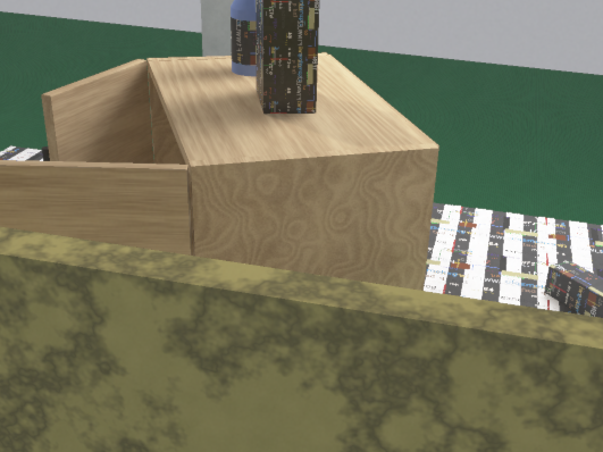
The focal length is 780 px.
Prompt: Could you estimate how far the box at pixel <286, 40> is from the camera?
(a) 1.306 m (b) 0.886 m
Response: (b)

Prompt: i need the depth for the surface at <91, 201>
(a) 3.205 m (b) 1.578 m (c) 0.777 m (d) 6.508 m
Response: (c)

Prompt: What is the direct line distance between the box at pixel <286, 40> and the surface at <552, 266>?
(a) 0.265 m (b) 1.005 m (c) 0.516 m (d) 0.136 m
Response: (c)

Prompt: How far is the surface at <142, 150> from me, looking through this camera?
(a) 1.154 m (b) 4.893 m (c) 2.377 m
Response: (a)

Prompt: Identify the one closer to the camera: the surface at <316, 120> or the surface at <552, 266>.
(a) the surface at <316, 120> (b) the surface at <552, 266>
Response: (a)

Prompt: What's the range from the camera to the surface at <436, 264>?
(a) 1.201 m (b) 0.564 m
Response: (a)

Prompt: Tell me the distance from the camera to the surface at <49, 99>.
(a) 2.032 m (b) 4.308 m (c) 0.452 m (d) 0.959 m
Response: (d)

